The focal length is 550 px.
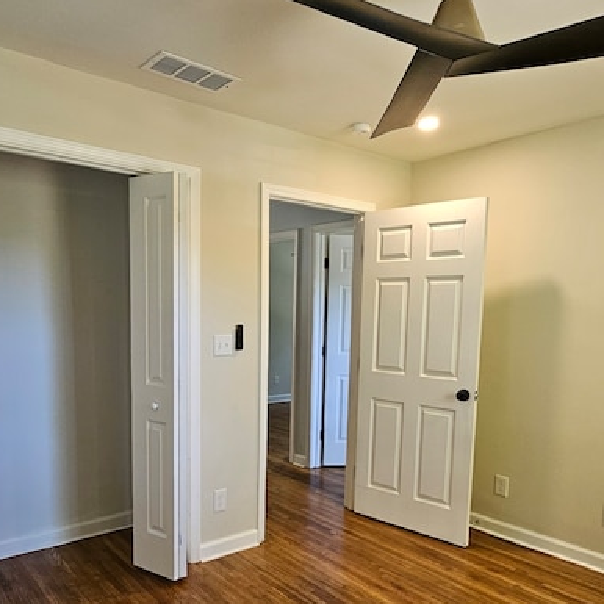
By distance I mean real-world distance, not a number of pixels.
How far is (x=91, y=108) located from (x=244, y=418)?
70.8 inches

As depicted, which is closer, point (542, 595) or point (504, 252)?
point (542, 595)

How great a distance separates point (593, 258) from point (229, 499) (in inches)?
98.3

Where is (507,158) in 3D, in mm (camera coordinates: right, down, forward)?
(1277, -870, 3642)

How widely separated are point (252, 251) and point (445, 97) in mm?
1267

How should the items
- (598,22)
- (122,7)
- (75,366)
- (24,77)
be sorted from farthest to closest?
(75,366) → (24,77) → (122,7) → (598,22)

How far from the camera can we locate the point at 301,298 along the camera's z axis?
5.04 meters

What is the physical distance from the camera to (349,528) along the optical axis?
3.51 meters

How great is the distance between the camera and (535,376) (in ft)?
11.2

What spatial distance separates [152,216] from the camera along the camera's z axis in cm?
282

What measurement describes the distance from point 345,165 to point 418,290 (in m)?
0.96

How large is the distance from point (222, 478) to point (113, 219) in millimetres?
1727

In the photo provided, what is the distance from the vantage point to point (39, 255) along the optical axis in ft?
10.4

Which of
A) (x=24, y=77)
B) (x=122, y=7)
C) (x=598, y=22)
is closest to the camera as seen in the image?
(x=598, y=22)

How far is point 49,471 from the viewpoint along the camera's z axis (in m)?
3.15

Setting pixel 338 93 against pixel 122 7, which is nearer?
pixel 122 7

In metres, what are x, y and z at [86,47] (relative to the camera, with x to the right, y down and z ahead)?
(-0.90, -1.04, 2.40)

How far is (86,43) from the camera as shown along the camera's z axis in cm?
236

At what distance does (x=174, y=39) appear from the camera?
233cm

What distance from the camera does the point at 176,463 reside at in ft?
8.89

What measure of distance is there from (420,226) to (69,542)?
292 cm

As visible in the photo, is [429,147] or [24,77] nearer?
[24,77]

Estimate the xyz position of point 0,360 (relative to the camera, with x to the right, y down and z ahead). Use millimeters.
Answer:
(-1715, 338, 3037)
